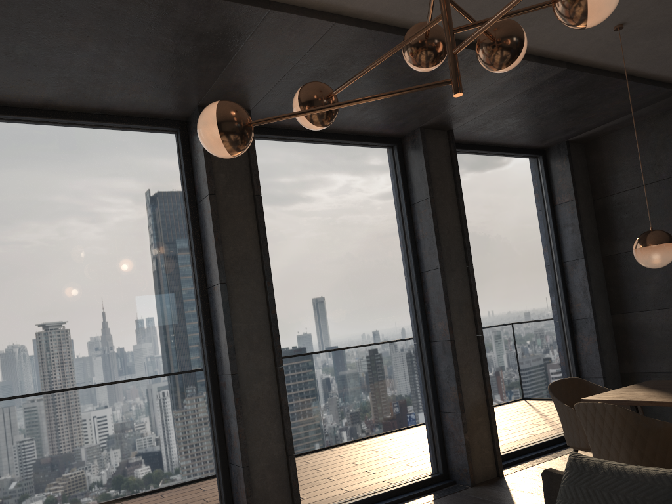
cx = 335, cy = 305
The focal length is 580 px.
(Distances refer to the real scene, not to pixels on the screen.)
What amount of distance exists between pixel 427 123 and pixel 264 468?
3.03m

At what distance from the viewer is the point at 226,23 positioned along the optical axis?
116 inches

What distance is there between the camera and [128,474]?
366 cm

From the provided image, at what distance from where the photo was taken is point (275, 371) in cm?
396

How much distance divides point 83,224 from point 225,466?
1.84 m

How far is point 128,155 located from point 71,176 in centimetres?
40

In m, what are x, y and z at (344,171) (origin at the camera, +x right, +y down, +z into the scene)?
(0.07, -1.10, 4.78)

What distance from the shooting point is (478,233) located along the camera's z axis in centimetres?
549

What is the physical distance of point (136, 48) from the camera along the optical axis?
10.0 feet

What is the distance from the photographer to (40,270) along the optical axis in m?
3.53

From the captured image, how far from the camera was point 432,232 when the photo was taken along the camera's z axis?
4842 mm

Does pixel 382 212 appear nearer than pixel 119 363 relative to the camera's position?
No

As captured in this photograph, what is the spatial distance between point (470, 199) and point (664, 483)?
12.8 ft

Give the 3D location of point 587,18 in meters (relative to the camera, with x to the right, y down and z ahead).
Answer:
(0.72, -0.82, 1.66)

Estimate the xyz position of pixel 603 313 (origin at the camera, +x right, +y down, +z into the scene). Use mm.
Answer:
(2723, 84, 5901)

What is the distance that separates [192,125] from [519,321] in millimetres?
3517

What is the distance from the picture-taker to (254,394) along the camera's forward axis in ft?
12.7

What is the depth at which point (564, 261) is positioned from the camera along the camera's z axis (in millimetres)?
5988

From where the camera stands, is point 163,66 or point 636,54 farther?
point 636,54

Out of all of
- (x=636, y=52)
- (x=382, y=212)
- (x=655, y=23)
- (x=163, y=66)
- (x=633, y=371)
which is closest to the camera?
(x=163, y=66)

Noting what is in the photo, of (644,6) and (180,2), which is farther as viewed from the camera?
(644,6)

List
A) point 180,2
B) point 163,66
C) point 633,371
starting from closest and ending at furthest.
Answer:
point 180,2 < point 163,66 < point 633,371

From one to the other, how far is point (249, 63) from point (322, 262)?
165 cm
